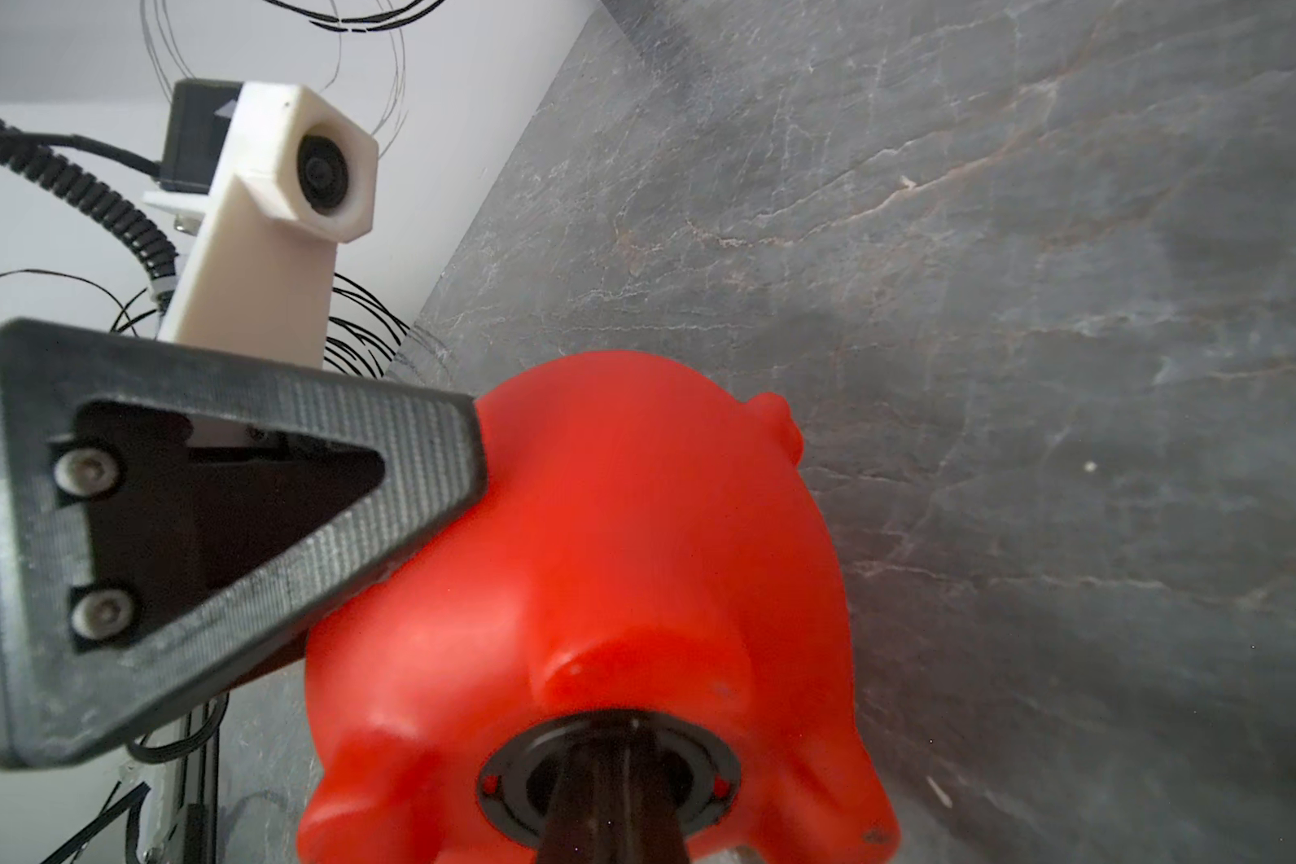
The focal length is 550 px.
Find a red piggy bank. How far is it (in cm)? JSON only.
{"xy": [637, 577], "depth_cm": 7.6}
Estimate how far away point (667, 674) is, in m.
0.073
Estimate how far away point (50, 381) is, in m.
0.084
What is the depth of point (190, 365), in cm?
8.7
